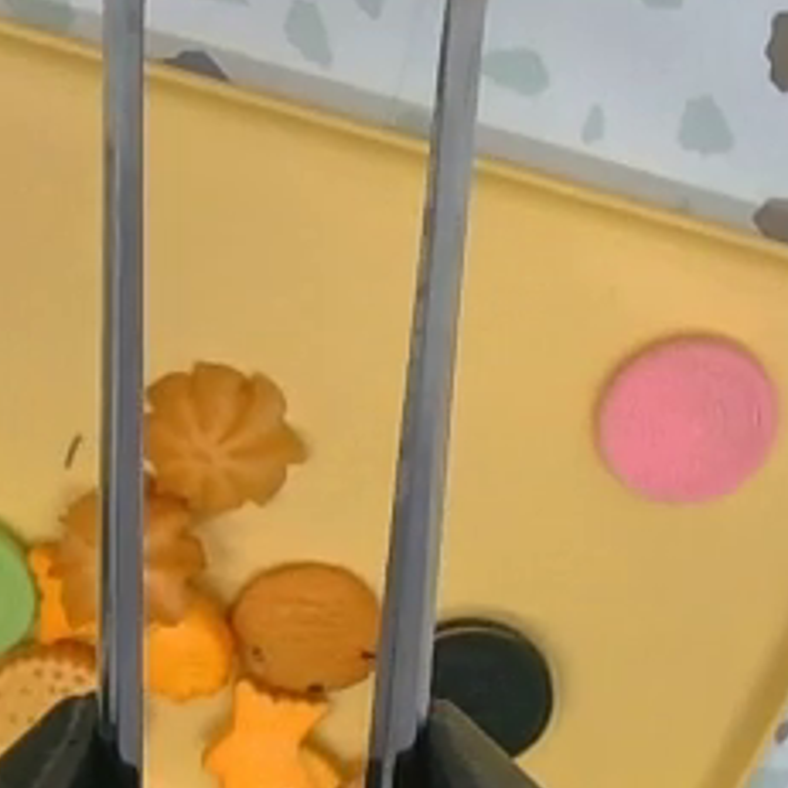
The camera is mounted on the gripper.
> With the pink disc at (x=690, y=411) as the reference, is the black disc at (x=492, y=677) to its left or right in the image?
left
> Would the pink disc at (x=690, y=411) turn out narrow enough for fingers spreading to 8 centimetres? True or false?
true
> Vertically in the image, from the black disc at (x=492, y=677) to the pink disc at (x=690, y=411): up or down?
up
